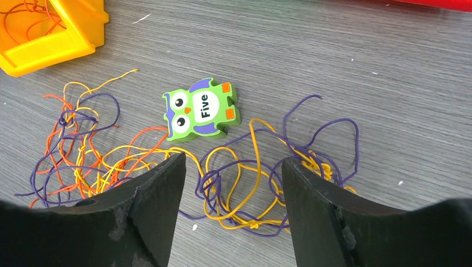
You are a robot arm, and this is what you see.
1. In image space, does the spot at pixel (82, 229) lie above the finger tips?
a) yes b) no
b
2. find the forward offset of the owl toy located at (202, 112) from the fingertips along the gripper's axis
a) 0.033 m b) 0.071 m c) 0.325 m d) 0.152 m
b
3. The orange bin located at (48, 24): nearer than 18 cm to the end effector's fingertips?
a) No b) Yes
a
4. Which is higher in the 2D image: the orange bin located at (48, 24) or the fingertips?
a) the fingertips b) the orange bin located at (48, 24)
b
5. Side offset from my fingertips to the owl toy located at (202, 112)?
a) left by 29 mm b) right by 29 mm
a
